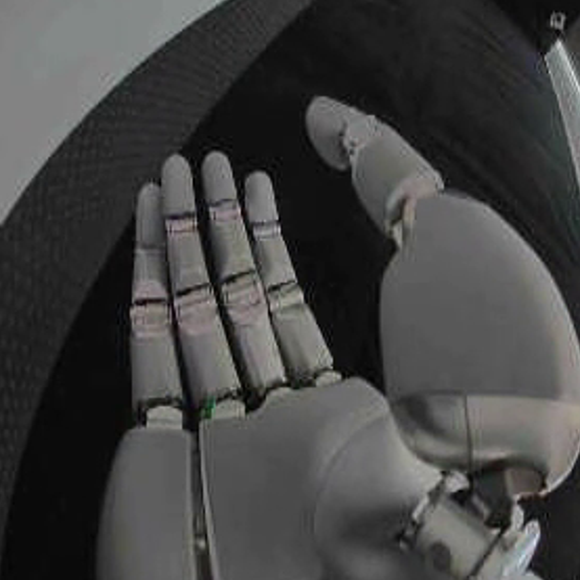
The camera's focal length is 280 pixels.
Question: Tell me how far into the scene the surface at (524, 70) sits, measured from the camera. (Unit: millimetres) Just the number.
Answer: 1320

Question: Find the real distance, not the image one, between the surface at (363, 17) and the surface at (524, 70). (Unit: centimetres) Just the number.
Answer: 149

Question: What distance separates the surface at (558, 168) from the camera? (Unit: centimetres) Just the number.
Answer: 115

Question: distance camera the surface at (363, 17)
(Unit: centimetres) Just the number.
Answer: 98

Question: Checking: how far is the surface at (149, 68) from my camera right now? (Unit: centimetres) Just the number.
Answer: 17

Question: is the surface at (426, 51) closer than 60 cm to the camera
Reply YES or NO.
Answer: NO

